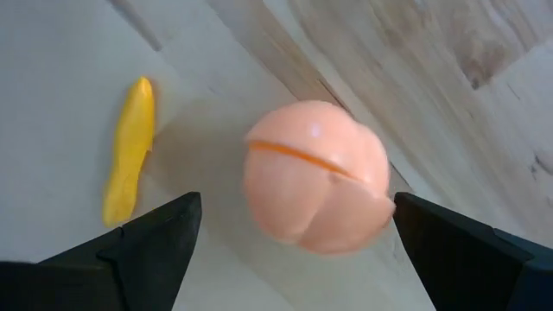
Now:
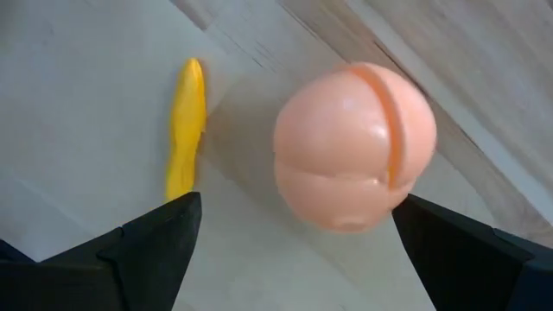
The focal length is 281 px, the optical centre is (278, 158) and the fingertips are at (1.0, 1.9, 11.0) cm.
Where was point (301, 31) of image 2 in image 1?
[254, 64]
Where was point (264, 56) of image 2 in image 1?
[217, 82]
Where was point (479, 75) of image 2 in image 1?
[408, 120]
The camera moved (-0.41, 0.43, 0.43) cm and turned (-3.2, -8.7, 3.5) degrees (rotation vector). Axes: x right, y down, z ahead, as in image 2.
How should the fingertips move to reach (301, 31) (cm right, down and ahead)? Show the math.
In image 1: (254, 64)
Lens distortion: small
Corrected for the turn = (254, 64) rotated by (3.2, 8.7, -3.5) degrees = (290, 47)
Disparity in y = 47 - 31 = 16 px
Pixels from centre = 47 - 158 = -111 px
Depth = (focal length * move down - pixels from centre * move ahead) / disparity = (281 * 0.43 - (-111) * 0.43) / 16 = (120.83 - (-47.73)) / 16 = 168.56 / 16 = 10.5 cm
Right of the camera = (x - centre x) * depth / focal length = (301 - 278) * 10.5 / 281 = 0.9 cm
Down from the camera = (y - centre y) * depth / focal length = (31 - 158) * 10.5 / 281 = -4.7 cm
Offset = (right, down, depth) - fingertips = (0.9, -4.7, 10.5) - (1.0, 1.9, 11.0) = (-0.1, -6.6, -0.5) cm
Would the fingertips close on that exact spot? no
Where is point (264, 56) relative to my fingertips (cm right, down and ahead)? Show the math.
In image 1: (217, 82)
Lens distortion: small
Corrected for the turn = (217, 82) rotated by (3.2, 8.7, -3.5) degrees = (255, 69)
Disparity in y = 69 - 56 = 13 px
Pixels from centre = 69 - 158 = -89 px
Depth = (focal length * move down - pixels from centre * move ahead) / disparity = (281 * 0.43 - (-89) * 0.43) / 13 = (120.83 - (-38.27)) / 13 = 159.1 / 13 = 12.2 cm
Right of the camera = (x - centre x) * depth / focal length = (264 - 278) * 12.2 / 281 = -0.6 cm
Down from the camera = (y - centre y) * depth / focal length = (56 - 158) * 12.2 / 281 = -4.4 cm
Offset = (right, down, depth) - fingertips = (-0.6, -4.4, 12.2) - (1.0, 1.9, 11.0) = (-1.6, -6.3, 1.2) cm
Would the fingertips close on that exact spot? no
